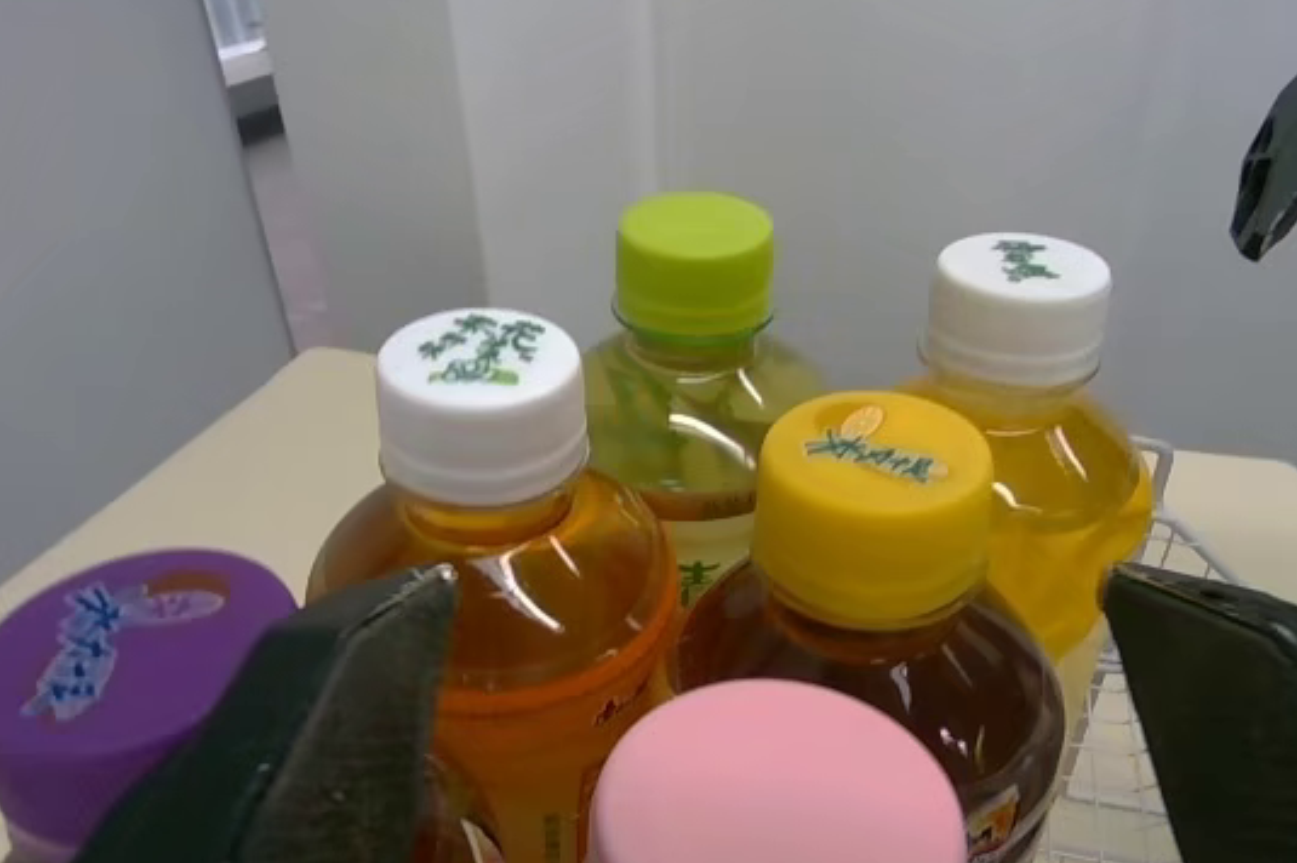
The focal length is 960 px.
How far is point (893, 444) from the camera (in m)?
0.120
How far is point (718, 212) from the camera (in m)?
0.187
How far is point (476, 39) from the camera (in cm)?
78.1
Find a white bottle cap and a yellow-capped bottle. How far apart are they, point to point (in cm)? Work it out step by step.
White bottle cap: pixel (1016, 306), depth ≈ 14.9 cm
Yellow-capped bottle: pixel (859, 597), depth ≈ 11.6 cm
Offset across the image ≈ 5.2 cm
Depth offset = 14.9 − 11.6 = 3.3 cm
Total distance = √(offset across the image² + depth offset²) = √(5.2² + 3.3²) = 6.2 cm
